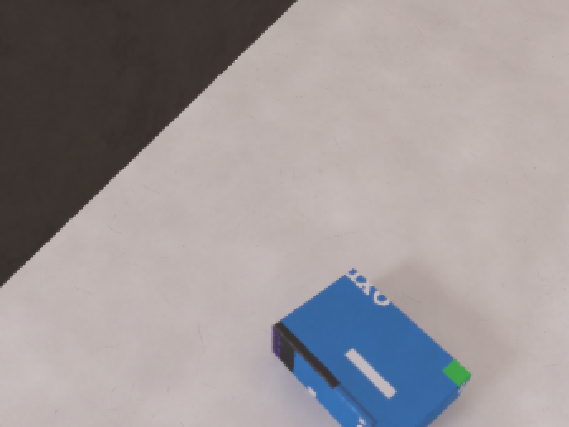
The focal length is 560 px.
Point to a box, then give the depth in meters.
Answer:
(368, 364), 0.222 meters

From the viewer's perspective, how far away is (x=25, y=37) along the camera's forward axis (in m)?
0.68

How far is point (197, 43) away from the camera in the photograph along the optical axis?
100.1 cm

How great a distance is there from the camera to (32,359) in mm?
247

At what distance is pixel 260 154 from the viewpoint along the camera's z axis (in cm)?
34.0

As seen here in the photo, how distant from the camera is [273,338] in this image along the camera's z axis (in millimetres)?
240

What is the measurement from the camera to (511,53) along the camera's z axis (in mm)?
424

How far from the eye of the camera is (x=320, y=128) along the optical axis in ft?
1.18

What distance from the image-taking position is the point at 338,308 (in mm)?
240
